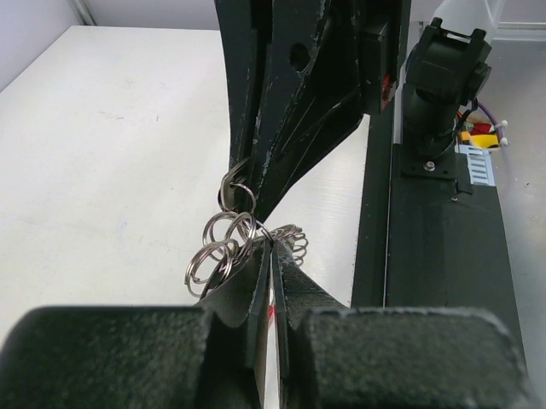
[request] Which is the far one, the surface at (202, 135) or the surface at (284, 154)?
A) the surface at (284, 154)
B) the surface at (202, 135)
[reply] B
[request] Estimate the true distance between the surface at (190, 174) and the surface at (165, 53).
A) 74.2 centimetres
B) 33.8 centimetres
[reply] B
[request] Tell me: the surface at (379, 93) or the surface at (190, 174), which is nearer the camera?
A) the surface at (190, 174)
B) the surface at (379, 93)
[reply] B
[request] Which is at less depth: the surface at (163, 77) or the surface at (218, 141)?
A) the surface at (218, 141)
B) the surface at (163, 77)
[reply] A
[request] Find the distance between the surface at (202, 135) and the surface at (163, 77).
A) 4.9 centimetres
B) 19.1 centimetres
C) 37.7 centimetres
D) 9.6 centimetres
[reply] B
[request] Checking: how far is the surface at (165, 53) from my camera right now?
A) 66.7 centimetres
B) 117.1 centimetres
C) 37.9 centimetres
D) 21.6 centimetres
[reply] A
